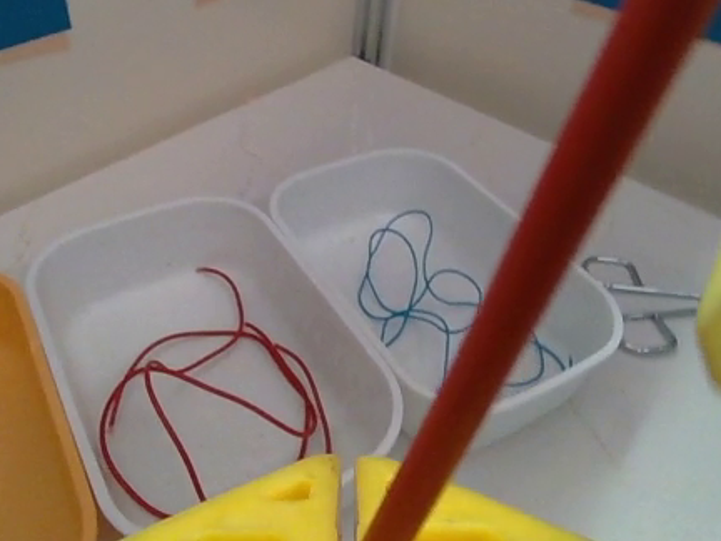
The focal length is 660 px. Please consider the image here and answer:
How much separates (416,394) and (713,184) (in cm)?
48.1

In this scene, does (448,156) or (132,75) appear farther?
(448,156)

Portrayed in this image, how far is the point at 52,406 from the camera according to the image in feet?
1.084

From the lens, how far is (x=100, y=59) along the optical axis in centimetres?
55.4

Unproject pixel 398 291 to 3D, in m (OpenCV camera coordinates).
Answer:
(0.028, 0.016, 0.506)

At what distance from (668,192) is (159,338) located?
55.2 centimetres

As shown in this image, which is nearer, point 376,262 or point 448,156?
point 376,262

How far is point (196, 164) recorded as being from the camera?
0.612 meters

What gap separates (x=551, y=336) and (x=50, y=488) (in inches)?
13.39

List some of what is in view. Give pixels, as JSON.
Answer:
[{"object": "red cable", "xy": [588, 166]}, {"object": "blue cable", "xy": [429, 288]}]

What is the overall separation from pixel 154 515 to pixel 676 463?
0.318 meters

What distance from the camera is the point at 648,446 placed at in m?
0.428

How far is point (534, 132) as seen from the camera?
0.771 metres

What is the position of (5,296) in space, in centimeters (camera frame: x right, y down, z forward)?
(-21.8, 1.6, 39.5)

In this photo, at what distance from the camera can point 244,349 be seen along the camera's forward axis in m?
0.451

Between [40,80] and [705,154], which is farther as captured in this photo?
[705,154]

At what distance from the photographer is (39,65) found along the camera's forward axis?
0.511 meters

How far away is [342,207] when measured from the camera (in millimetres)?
541
